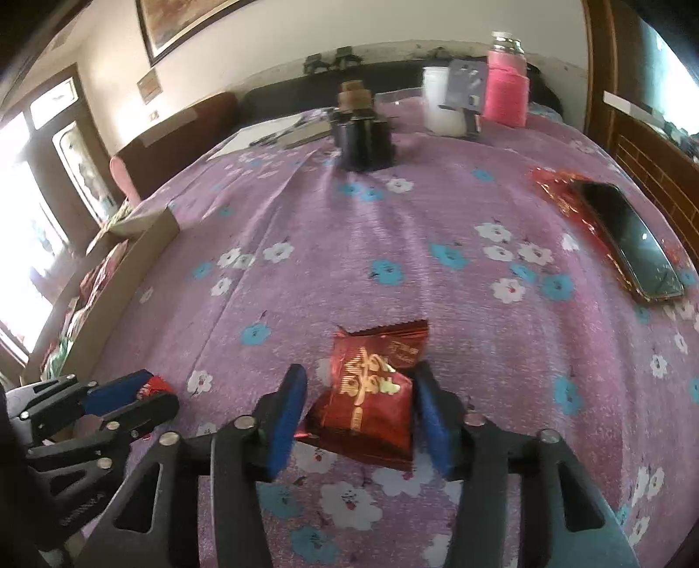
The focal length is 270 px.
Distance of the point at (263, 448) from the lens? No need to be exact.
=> Along the camera's viewing axis, the point at (263, 448) is 0.07 m out.
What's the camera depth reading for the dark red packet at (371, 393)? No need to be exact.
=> The dark red packet at (371, 393) appears at a camera distance of 0.10 m.
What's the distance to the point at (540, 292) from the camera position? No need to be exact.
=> The distance between the lens and the point at (540, 292) is 0.14 m.
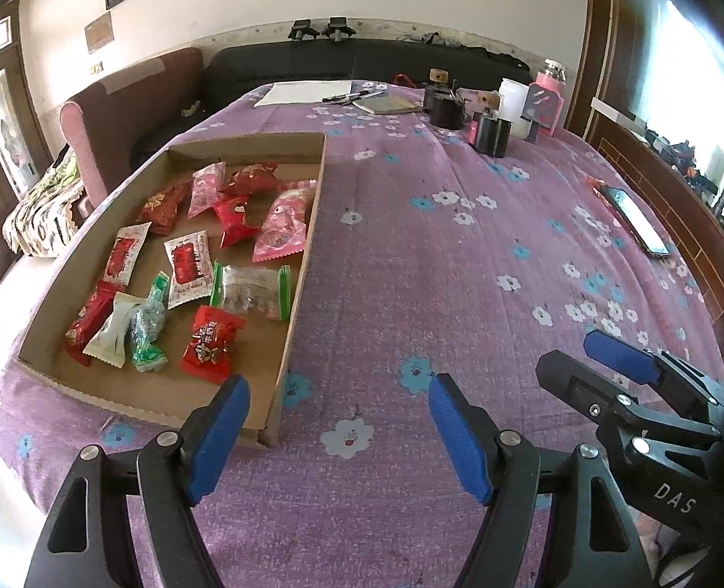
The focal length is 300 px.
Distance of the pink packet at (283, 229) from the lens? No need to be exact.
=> Along the camera's viewing axis, the pink packet at (283, 229) is 0.21 m out.
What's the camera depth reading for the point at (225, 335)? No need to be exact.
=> The point at (225, 335) appears at a camera distance of 0.15 m.
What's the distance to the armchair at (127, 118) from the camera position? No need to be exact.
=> The distance between the lens and the armchair at (127, 118) is 0.83 m.
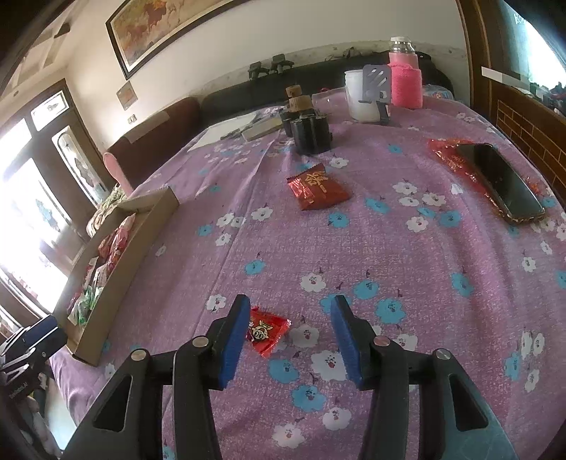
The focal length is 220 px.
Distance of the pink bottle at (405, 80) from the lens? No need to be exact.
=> Along the camera's viewing axis, the pink bottle at (405, 80) is 0.32 m out.
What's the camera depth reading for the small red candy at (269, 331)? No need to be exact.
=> The small red candy at (269, 331) appears at a camera distance of 0.14 m.
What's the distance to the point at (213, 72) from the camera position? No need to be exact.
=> The distance between the lens and the point at (213, 72) is 1.34 m.
